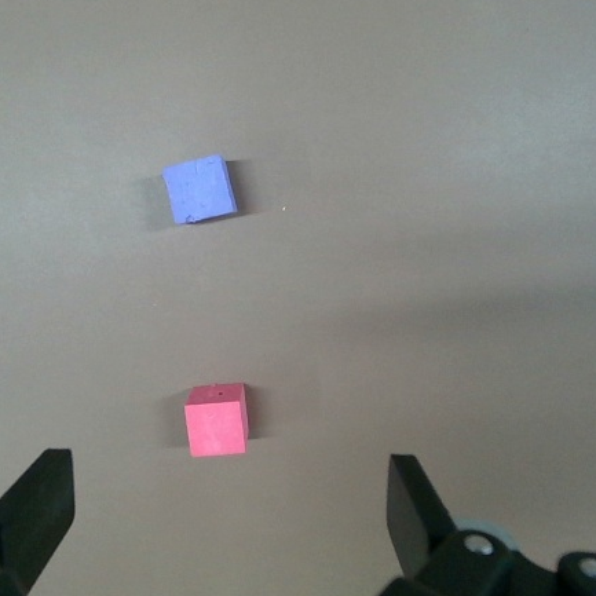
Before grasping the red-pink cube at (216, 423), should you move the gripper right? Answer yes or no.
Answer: no
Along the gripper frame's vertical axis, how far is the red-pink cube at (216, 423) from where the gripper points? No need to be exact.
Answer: Go 0.12 m down.
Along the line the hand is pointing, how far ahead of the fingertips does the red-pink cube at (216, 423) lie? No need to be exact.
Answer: Roughly 0.40 m ahead of the tips.
